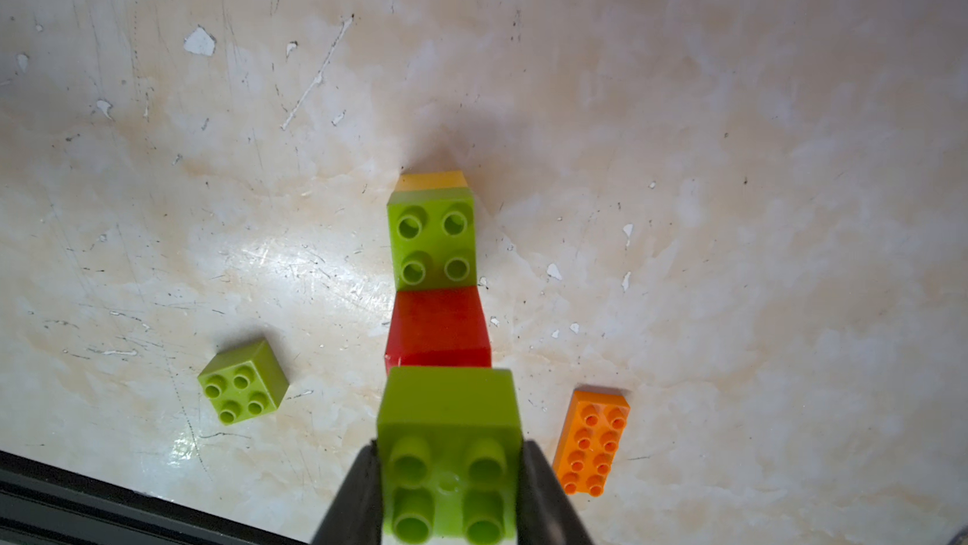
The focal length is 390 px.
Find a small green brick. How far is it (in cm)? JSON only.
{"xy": [448, 417], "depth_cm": 8.6}
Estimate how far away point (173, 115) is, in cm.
18.5
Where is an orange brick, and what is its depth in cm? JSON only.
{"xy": [588, 439], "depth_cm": 23.3}
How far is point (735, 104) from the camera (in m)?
0.19
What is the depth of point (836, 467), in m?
0.26
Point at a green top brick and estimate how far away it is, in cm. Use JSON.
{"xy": [429, 216], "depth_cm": 14.2}
